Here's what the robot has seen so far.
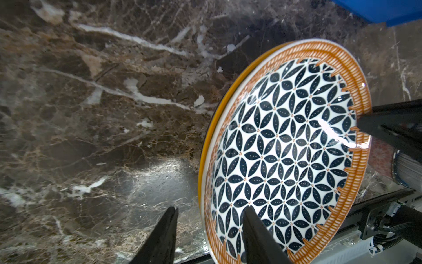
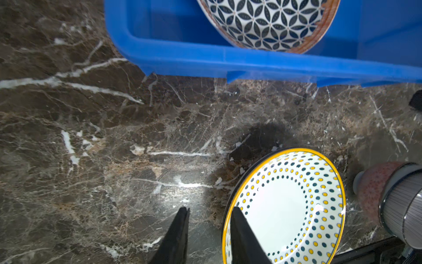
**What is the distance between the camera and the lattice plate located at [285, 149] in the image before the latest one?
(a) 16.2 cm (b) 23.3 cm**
a

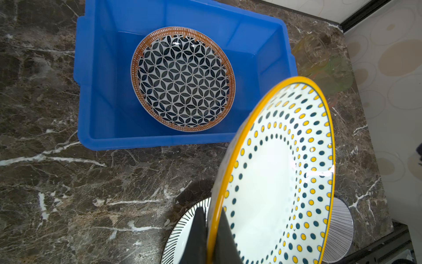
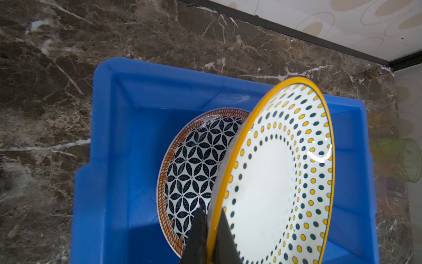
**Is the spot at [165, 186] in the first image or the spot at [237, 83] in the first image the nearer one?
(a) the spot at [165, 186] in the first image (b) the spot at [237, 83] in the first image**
b

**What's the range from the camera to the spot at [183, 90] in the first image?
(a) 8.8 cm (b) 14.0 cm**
b

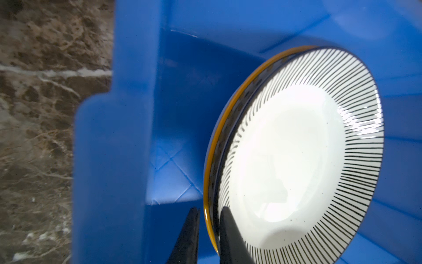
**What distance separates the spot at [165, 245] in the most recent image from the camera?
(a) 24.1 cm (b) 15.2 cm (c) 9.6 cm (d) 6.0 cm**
b

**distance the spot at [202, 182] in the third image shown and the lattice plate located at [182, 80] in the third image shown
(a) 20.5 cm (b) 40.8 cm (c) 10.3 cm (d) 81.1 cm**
a

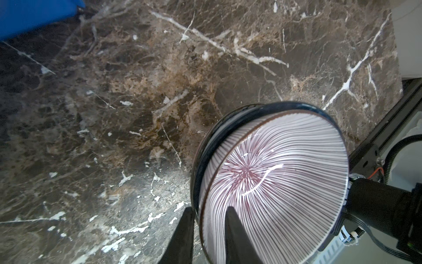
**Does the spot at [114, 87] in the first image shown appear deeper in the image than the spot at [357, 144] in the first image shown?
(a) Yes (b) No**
b

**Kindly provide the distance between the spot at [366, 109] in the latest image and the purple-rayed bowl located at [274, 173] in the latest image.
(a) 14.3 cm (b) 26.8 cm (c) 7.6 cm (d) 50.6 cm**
b

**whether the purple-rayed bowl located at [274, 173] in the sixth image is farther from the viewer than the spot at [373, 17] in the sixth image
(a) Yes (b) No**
b

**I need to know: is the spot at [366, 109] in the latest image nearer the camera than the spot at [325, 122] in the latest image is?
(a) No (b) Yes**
a

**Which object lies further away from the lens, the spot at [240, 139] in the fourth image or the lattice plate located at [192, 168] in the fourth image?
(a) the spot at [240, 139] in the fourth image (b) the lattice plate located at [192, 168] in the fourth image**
b

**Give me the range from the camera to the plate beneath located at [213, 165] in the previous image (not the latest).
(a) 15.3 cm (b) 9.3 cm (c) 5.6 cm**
b

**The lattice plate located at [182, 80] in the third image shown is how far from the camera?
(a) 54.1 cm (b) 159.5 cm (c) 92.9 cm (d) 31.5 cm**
d

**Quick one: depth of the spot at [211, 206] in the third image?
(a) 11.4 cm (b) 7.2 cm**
b

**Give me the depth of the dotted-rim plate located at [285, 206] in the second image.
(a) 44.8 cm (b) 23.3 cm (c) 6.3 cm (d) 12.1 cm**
b

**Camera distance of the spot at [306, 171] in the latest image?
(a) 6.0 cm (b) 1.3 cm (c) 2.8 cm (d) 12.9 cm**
d

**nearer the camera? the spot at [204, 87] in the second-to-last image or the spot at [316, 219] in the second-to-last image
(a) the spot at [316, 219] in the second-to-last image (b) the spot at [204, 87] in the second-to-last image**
b

